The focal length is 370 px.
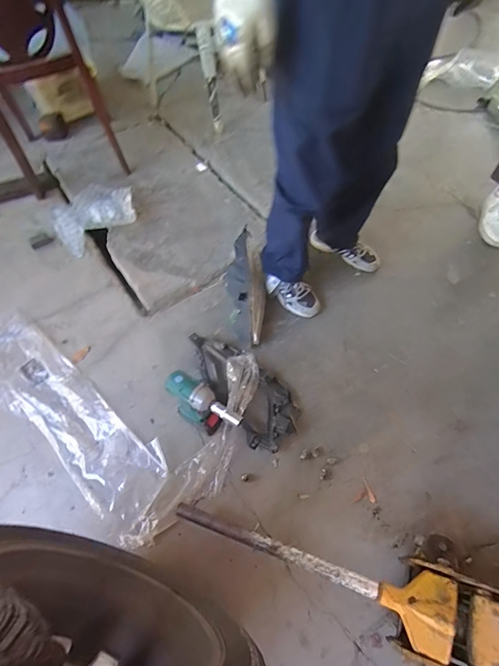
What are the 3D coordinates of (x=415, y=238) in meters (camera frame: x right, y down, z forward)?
(0.655, -0.373, 1.478)

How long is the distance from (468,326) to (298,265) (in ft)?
2.049

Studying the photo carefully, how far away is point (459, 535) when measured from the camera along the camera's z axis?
962mm

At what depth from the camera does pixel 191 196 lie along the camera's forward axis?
1.614m

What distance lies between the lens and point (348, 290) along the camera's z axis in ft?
4.408

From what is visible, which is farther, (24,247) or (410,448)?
(24,247)

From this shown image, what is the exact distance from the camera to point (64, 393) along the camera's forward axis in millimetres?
1165

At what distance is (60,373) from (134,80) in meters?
1.744

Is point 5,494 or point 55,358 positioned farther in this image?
point 55,358

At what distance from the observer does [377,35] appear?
2.239ft

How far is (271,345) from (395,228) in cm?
72.9

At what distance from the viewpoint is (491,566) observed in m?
0.917

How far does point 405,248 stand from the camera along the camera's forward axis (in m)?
1.450

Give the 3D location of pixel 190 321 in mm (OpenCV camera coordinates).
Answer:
(-206, -39, 1308)

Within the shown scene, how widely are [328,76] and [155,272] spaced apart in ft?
2.894

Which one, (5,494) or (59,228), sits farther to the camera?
(59,228)

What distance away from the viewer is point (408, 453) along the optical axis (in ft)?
3.485

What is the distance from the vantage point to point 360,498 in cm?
100.1

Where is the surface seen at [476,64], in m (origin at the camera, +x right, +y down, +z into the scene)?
(1.269, -1.497, 2.109)

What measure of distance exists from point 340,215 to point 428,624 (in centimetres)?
107.2

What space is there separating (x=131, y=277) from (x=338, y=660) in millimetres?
1277

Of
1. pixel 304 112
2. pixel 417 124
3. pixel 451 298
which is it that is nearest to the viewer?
pixel 304 112

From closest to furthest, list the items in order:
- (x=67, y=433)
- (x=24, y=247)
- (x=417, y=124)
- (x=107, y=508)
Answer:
(x=107, y=508) → (x=67, y=433) → (x=24, y=247) → (x=417, y=124)
